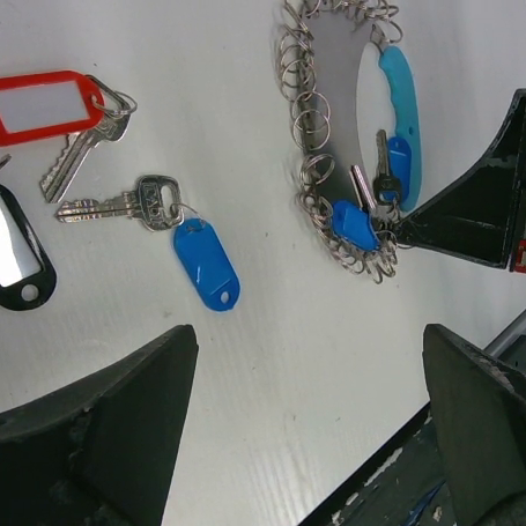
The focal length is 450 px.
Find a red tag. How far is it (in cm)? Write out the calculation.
Position in the image: (5, 110)
Edges: (25, 76), (33, 139)
Size in the image = √((33 − 25)² + (139 − 76)²) = 64 px
True size ≈ 2.2 cm
Distance from the camera = focal length × true size ÷ size in the image = 450 × 2.2 ÷ 64 = 15.5 cm
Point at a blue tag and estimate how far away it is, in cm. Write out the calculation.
Position in the image: (198, 247)
Edges: (185, 221), (229, 309)
Size in the image = √((229 − 185)² + (309 − 221)²) = 98 px
True size ≈ 4.8 cm
Distance from the camera = focal length × true size ÷ size in the image = 450 × 4.8 ÷ 98 = 22.0 cm
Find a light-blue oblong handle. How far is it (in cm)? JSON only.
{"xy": [393, 63], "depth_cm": 31.7}
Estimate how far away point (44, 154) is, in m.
0.166
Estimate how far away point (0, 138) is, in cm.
15.5
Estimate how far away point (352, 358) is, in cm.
29.6
